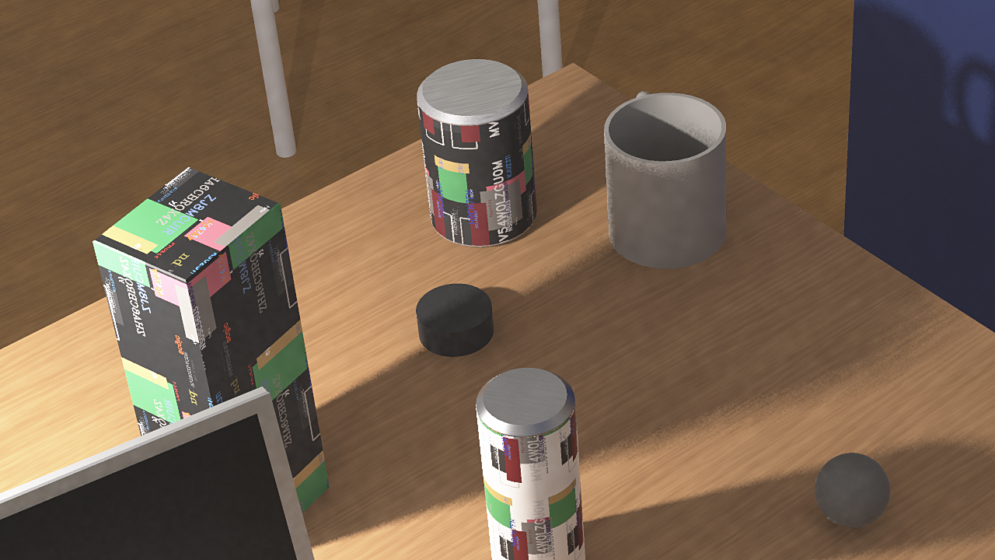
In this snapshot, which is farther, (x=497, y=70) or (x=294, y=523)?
(x=497, y=70)

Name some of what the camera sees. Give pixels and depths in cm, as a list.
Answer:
- mug (666, 194): 135.6 cm

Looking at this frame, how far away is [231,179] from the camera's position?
112.94 inches

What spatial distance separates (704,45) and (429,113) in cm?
172.3

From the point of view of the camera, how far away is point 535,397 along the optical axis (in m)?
1.11

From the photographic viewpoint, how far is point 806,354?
132.1 cm

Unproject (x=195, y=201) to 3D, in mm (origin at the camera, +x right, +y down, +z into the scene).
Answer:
(-163, -42, 1127)

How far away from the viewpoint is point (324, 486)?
4.114 feet

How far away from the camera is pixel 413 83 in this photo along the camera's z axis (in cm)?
301.7

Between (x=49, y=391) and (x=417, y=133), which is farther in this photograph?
(x=417, y=133)

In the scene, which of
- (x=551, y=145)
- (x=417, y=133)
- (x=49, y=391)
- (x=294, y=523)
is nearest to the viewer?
(x=294, y=523)

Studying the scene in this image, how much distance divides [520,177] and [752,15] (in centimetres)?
176.0

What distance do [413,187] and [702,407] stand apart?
30.5cm

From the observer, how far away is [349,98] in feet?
9.84

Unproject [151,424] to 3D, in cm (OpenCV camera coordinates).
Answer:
(-19.6, 8.2, 118.3)

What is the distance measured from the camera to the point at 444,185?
55.04 inches

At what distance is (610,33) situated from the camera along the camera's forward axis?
308.3cm

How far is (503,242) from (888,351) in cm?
27.4
